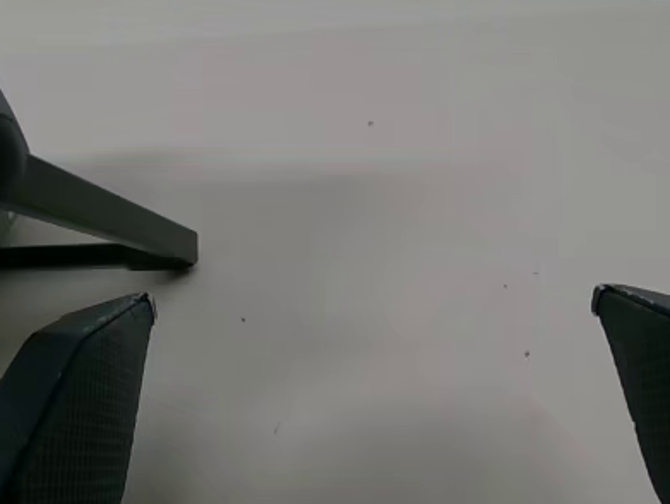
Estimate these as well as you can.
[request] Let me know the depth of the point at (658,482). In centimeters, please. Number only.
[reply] 8.9
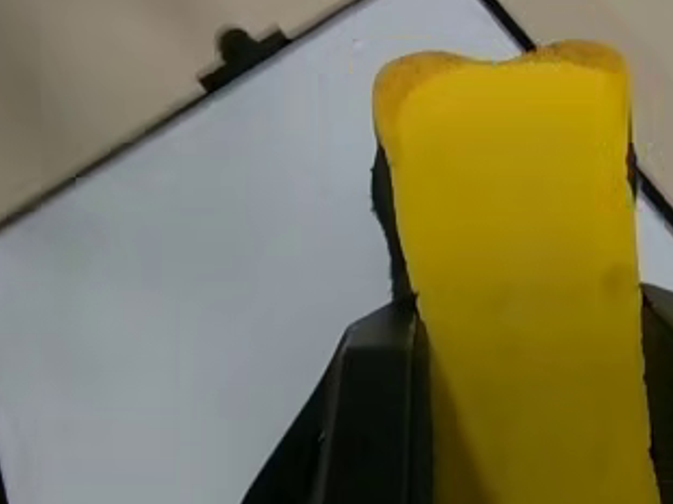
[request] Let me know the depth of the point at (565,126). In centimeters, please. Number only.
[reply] 8.8
